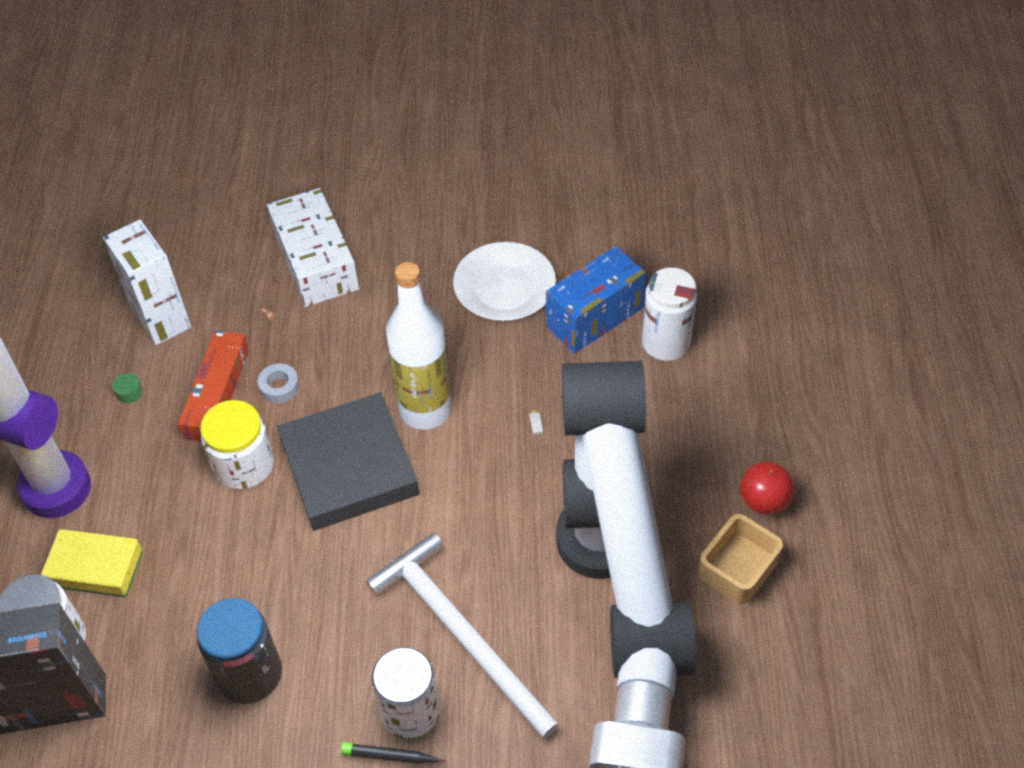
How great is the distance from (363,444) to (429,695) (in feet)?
1.35

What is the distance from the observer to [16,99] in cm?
235.4

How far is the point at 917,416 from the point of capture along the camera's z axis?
1920mm

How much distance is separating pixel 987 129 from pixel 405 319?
3.644 ft

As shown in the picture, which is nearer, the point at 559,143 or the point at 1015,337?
the point at 1015,337

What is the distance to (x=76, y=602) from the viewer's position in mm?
1779

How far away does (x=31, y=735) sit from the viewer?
5.489 feet

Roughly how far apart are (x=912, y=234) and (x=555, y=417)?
26.01 inches

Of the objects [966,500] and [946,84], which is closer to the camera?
[966,500]

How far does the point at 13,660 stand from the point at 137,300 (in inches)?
23.84

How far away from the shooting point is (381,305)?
206.3 centimetres

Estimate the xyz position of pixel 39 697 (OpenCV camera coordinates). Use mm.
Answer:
(-564, 374, 1612)

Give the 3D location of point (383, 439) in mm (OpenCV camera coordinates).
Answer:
(-178, 77, 1874)

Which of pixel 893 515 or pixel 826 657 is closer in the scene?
pixel 826 657

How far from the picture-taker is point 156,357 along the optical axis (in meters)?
2.01

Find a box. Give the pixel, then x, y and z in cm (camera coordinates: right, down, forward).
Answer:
[214, 380], at (-42.7, -0.5, 193.7)

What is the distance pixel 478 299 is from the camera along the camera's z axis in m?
2.06

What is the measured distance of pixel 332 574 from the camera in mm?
1794
